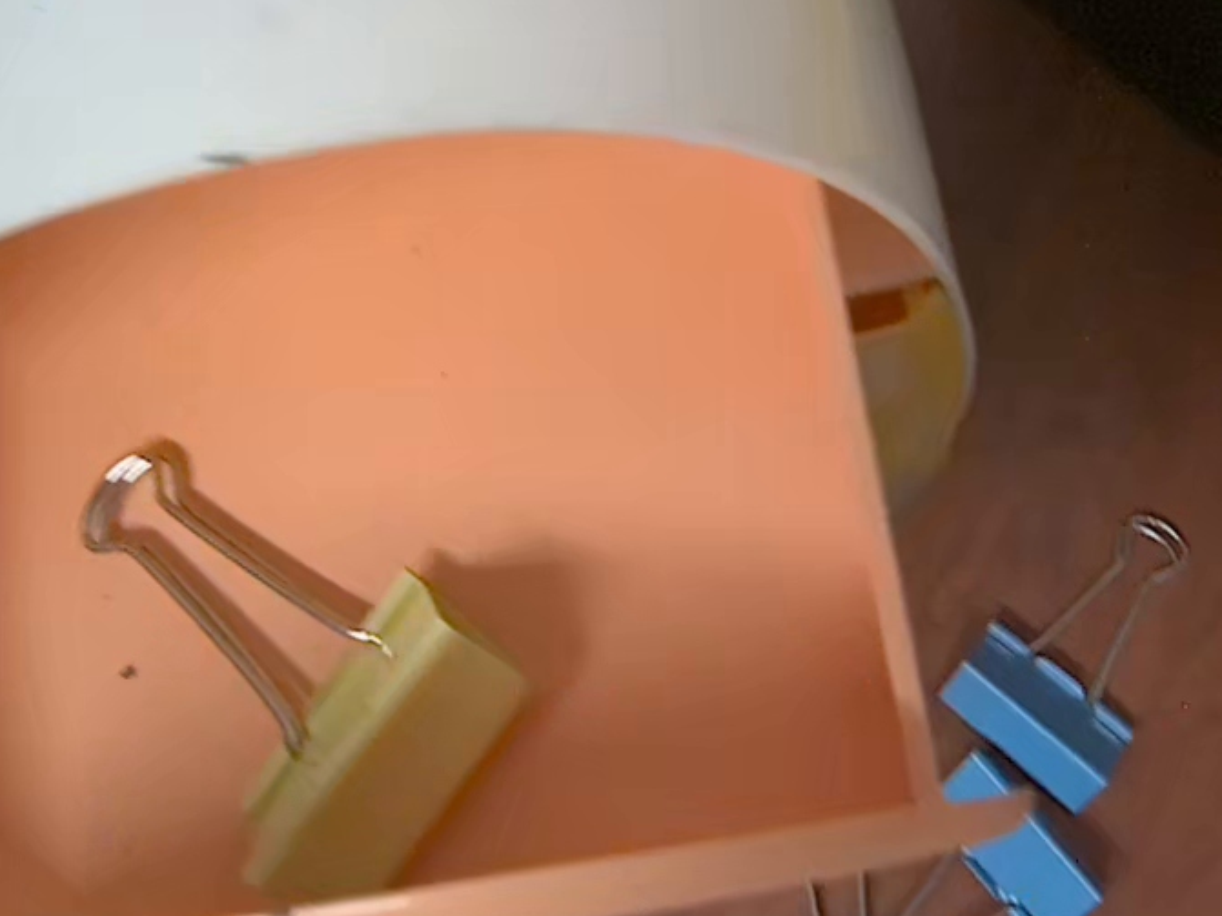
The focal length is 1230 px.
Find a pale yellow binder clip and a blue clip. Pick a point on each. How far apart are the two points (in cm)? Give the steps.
Pale yellow binder clip: pixel (401, 725), depth ≈ 20.6 cm
Blue clip: pixel (1044, 718), depth ≈ 36.0 cm
Offset across the image ≈ 14.9 cm
Depth offset = 36.0 - 20.6 = 15.4 cm
Distance = √(offset across the image² + depth offset²) = √(14.9² + 15.4²) = 21.4 cm
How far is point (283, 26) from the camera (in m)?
0.172
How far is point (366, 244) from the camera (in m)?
0.243
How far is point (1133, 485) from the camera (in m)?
0.385
